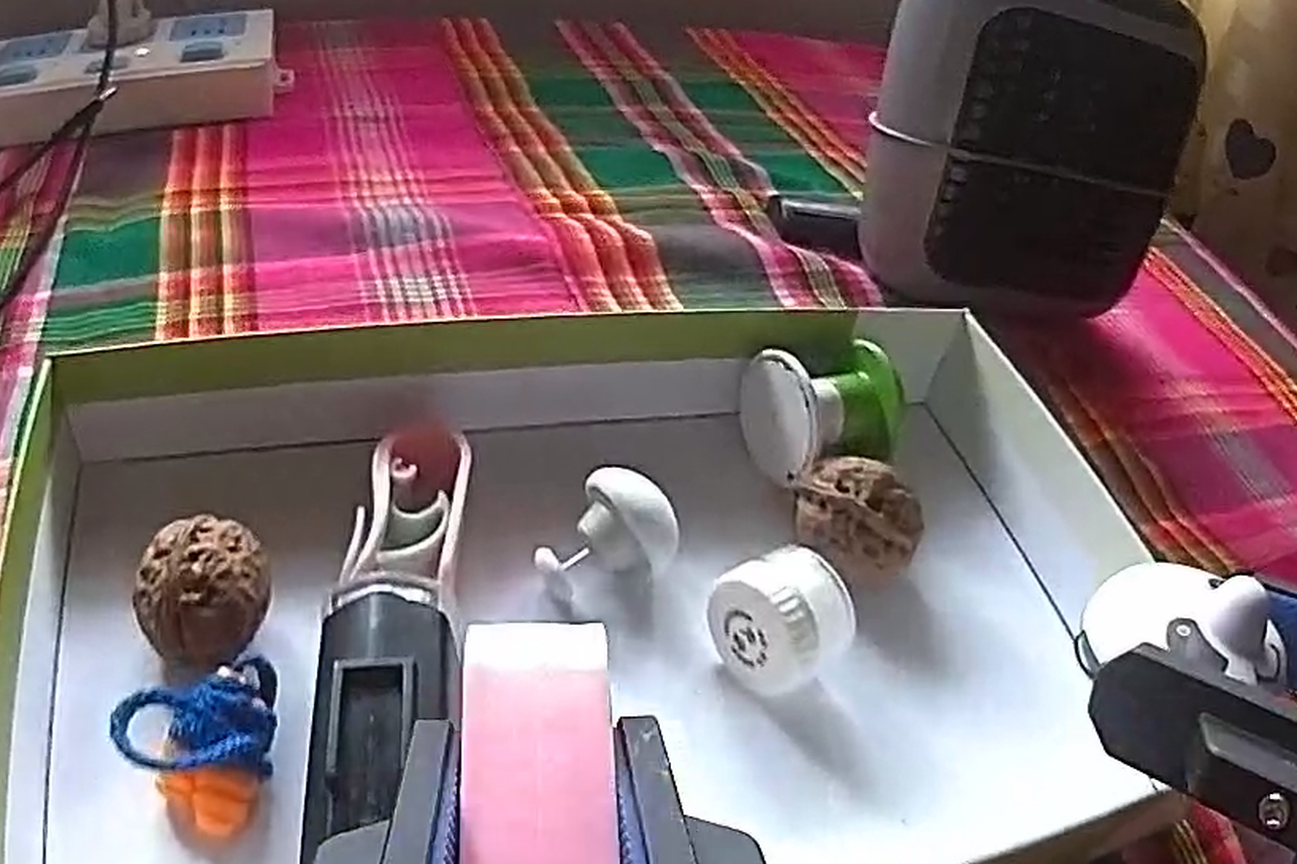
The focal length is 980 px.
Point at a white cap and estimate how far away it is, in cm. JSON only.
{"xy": [779, 619], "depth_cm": 18.3}
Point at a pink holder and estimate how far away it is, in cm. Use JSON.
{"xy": [536, 804], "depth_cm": 10.5}
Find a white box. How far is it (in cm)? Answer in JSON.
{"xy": [1040, 471], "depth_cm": 22.7}
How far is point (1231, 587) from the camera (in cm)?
13.1
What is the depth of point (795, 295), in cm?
31.3
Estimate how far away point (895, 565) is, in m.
0.210
